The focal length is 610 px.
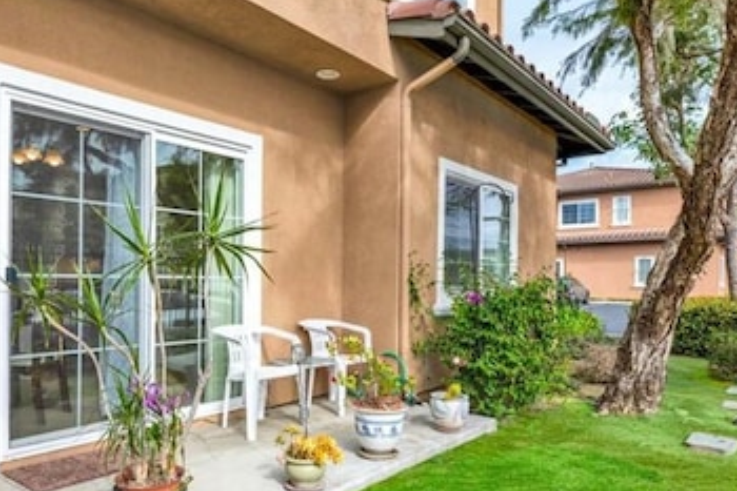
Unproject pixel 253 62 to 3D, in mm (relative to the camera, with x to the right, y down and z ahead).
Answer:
(-1169, -1826, 6068)

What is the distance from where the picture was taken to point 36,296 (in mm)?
3091

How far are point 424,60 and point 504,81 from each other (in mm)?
1349

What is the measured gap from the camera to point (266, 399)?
6.13 m

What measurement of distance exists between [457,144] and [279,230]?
2899mm

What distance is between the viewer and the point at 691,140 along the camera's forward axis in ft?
52.6

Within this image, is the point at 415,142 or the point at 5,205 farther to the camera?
the point at 415,142

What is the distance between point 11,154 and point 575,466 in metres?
5.03

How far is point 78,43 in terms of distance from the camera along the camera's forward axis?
4.52 meters

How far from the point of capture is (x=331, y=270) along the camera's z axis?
22.6 feet

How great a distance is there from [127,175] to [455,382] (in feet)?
13.2

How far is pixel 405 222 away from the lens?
21.8 ft

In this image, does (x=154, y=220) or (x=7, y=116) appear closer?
(x=7, y=116)

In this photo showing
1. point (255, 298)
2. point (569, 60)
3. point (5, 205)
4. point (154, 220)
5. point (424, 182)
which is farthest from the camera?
point (569, 60)

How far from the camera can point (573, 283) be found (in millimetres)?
13945

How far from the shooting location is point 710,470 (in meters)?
5.27

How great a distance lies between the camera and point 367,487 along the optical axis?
4462 mm

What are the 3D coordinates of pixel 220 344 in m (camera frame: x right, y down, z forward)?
(-1.45, 0.96, 5.73)

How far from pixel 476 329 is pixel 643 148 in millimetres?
13078

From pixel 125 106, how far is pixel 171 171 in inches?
27.6

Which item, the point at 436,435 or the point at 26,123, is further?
the point at 436,435

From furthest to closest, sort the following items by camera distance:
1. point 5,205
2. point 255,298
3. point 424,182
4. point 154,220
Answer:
point 424,182 → point 255,298 → point 154,220 → point 5,205

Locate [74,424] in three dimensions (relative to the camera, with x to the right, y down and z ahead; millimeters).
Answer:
(-2293, 1392, 4474)
